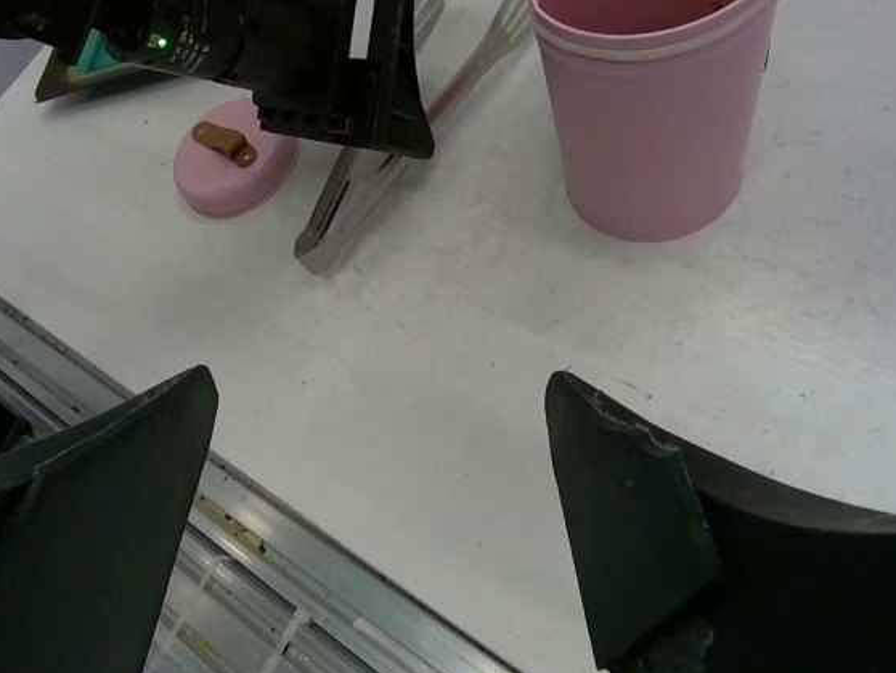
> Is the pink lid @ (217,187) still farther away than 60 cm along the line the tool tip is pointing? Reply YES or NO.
NO.
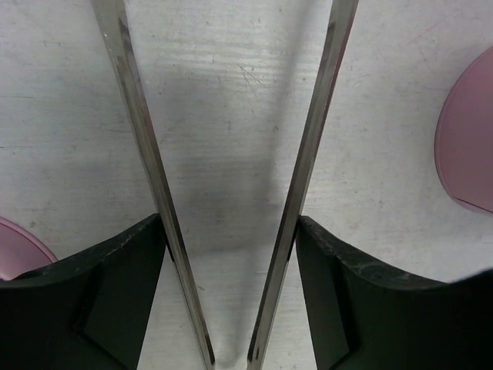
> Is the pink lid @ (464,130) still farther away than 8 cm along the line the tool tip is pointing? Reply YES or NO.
NO.
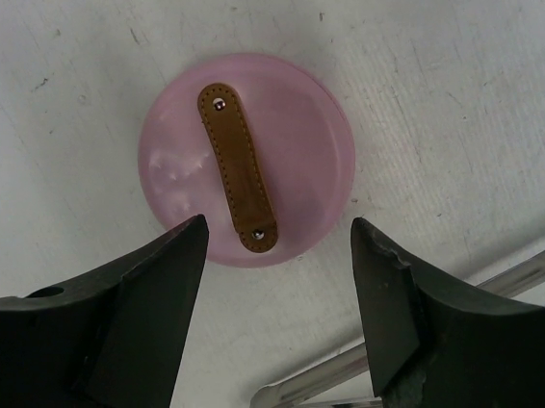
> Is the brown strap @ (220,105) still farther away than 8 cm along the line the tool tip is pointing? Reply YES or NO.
NO.
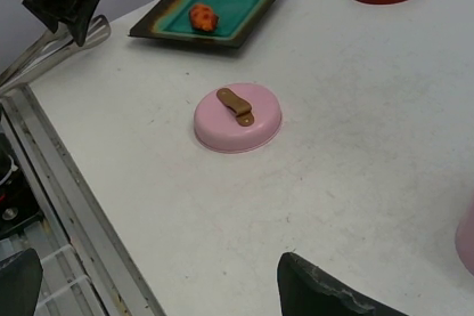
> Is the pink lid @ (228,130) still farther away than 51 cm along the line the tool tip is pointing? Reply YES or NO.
NO.
